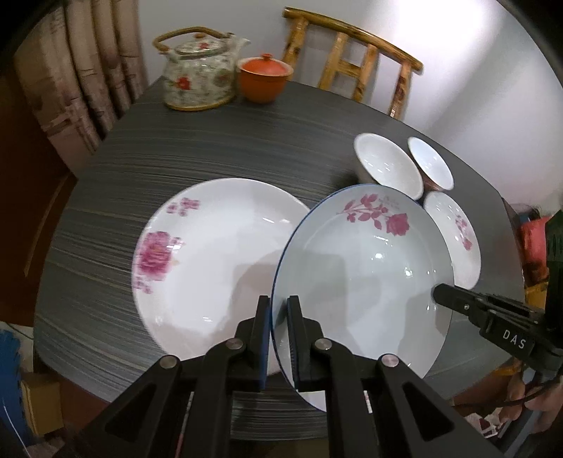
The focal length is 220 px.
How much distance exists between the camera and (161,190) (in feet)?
0.746

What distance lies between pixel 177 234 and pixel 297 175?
167 mm

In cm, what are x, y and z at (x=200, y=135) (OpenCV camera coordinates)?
(-11.2, -15.5, 27.1)

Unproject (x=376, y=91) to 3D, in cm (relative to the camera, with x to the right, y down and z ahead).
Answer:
(32.1, -49.2, 52.2)

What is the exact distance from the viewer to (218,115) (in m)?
0.294

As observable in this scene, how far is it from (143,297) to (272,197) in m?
0.159

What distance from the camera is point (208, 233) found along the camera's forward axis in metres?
0.208

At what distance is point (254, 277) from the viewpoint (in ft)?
0.682

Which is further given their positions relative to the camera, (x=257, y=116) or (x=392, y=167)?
(x=257, y=116)

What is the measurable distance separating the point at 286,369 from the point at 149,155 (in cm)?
29.7

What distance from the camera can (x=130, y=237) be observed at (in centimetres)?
19.9

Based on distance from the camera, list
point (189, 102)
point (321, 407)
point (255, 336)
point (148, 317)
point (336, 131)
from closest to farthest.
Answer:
point (255, 336) < point (321, 407) < point (148, 317) < point (189, 102) < point (336, 131)

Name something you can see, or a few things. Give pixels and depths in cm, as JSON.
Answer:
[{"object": "floral teapot", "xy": [201, 70], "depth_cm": 23.0}, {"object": "dark table", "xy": [211, 148], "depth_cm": 26.5}, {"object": "large pink-flower plate", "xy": [211, 254], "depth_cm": 20.4}, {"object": "orange lidded cup", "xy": [264, 79], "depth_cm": 26.4}, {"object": "wooden chair", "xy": [355, 67], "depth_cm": 42.3}]

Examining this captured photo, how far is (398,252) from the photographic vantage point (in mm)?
170

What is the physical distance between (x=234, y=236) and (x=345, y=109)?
1.200 ft

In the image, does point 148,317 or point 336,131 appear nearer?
point 148,317

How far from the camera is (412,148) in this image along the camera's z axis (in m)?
0.302

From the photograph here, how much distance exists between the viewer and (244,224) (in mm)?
218
